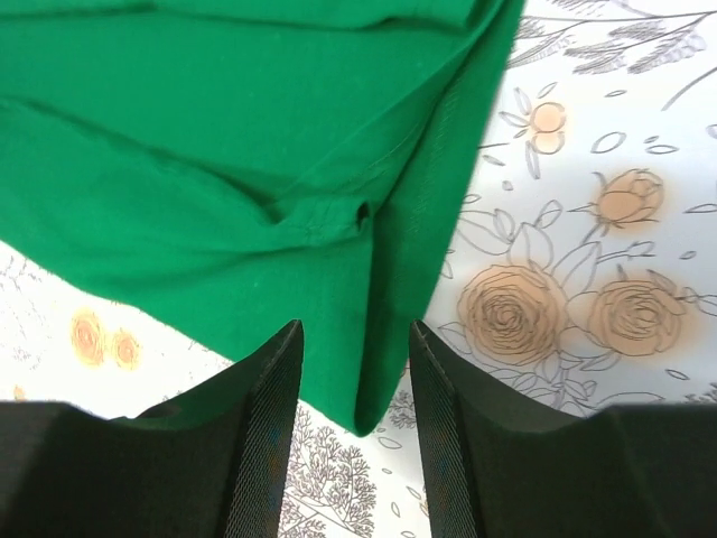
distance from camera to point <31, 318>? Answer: About 13.0 in.
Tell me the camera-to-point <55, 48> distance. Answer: About 10.6 in.
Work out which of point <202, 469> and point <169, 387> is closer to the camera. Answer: Point <202, 469>.
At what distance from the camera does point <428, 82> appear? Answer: About 5.8 in.
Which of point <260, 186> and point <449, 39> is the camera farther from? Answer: Point <260, 186>.
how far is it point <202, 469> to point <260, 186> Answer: About 6.7 in.
